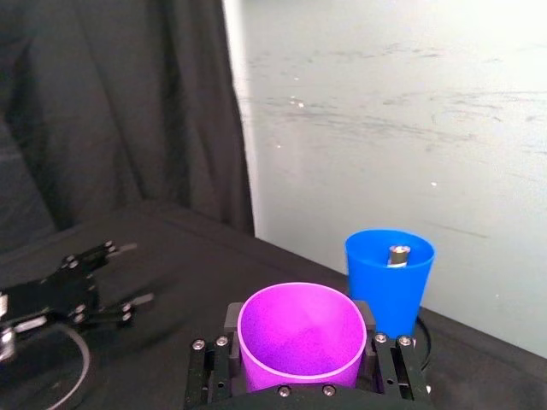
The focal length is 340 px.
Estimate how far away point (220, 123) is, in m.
0.887
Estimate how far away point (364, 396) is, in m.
0.117
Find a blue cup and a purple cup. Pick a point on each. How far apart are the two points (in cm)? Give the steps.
Blue cup: at (391, 290), depth ≈ 22.8 cm
Purple cup: at (302, 330), depth ≈ 16.6 cm
Offset across the image ≈ 6.6 cm
Depth offset = 22.8 - 16.6 = 6.2 cm
Straight-line distance = √(offset across the image² + depth offset²) = √(6.6² + 6.2²) = 9.1 cm
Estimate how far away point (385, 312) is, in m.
0.237
